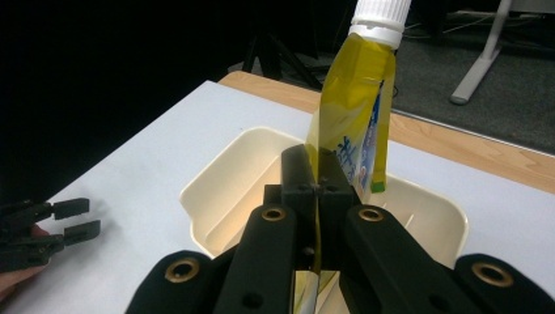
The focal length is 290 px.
(1) Between the spot at (519, 75) and the spot at (270, 59), what's the distance (inches)?
Solution: 53.5in
(2) Say the depth of the spot at (259, 245). Report lengths in inches.
Solution: 2.4in
(3) What distance is the spot at (519, 75) from the camera at (inches)?
Solution: 60.6in
(4) Say which is nearer to the lens: the spot at (504, 224) or the spot at (270, 59).
Solution: the spot at (504, 224)
(5) Please report the distance between the lens and the spot at (160, 77). Report lengths in inches.
Solution: 34.3in
